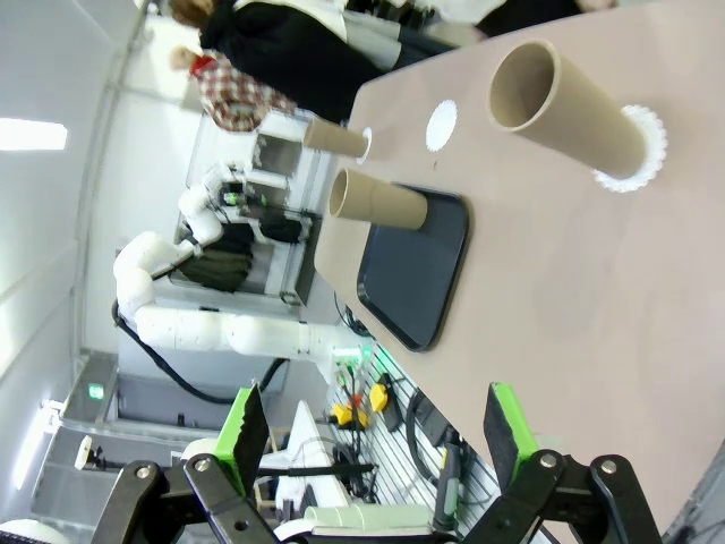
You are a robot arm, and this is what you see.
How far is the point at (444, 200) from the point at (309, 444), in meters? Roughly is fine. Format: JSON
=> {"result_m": 0.98}
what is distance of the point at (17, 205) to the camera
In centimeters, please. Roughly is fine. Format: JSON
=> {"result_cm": 215}
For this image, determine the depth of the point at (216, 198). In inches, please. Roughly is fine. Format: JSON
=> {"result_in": 48}
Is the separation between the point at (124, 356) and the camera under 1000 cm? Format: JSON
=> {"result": true}
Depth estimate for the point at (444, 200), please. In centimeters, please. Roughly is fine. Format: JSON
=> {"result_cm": 66}
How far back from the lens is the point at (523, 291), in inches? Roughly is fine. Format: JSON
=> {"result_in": 19}
